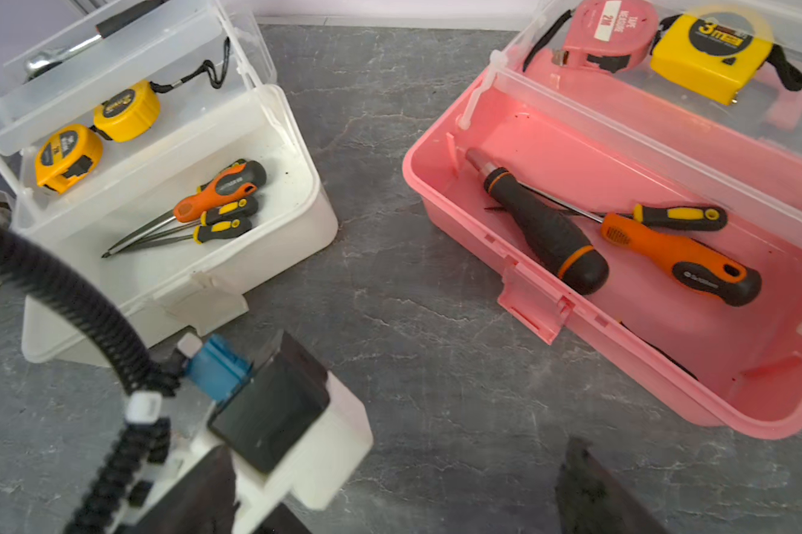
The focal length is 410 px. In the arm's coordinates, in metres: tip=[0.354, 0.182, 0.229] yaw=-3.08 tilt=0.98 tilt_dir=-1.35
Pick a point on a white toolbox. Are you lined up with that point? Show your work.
White toolbox: pixel (287, 228)
Going straight down, the gripper lands at: (467, 478)
Gap right in the image ~ -0.125 m
Gap up in the image ~ 0.167 m
Image right, in the arm's axes = (cos(yaw), sin(yaw)) = (cos(-3.08), sin(-3.08)) = (-0.998, -0.062)
Image up, in the arm's axes = (-sin(yaw), cos(yaw)) = (0.062, -0.998)
Move = gap right * image right + gap up * image up = -0.125 * (-0.998, -0.062) + 0.167 * (0.062, -0.998) = (0.135, -0.159) m
Goal = tip + move = (0.354, 0.182) + (0.135, -0.159) = (0.489, 0.023) m
Distance to move = sqrt(0.135**2 + (-0.159)**2) = 0.209 m
Lined up (within 0.02 m)? 0.209 >= 0.02, so no
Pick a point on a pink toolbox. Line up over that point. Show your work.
Pink toolbox: pixel (646, 362)
Going straight down, the gripper lands at: (467, 478)
Gap right in the image ~ 0.108 m
Gap up in the image ~ 0.052 m
Image right, in the arm's axes = (cos(yaw), sin(yaw)) = (cos(-3.08), sin(-3.08)) = (-0.998, -0.062)
Image up, in the arm's axes = (-sin(yaw), cos(yaw)) = (0.062, -0.998)
Move = gap right * image right + gap up * image up = 0.108 * (-0.998, -0.062) + 0.052 * (0.062, -0.998) = (-0.105, -0.059) m
Goal = tip + move = (0.354, 0.182) + (-0.105, -0.059) = (0.249, 0.123) m
Distance to move = sqrt((-0.105)**2 + (-0.059)**2) = 0.120 m
Already lined up (within 0.02 m)? 0.120 >= 0.02, so no
